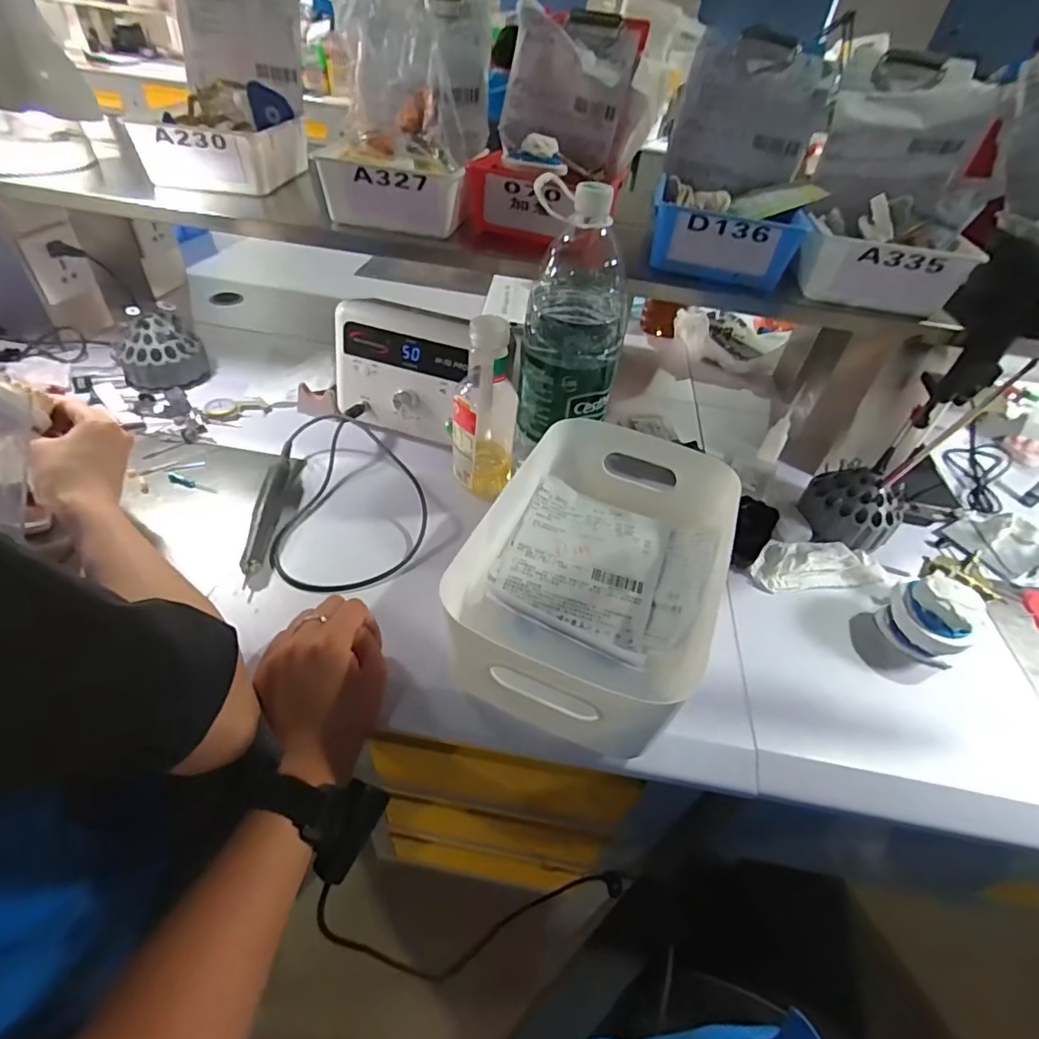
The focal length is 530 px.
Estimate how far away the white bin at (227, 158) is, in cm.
63.9
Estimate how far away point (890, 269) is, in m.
0.524
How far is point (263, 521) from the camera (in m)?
0.567
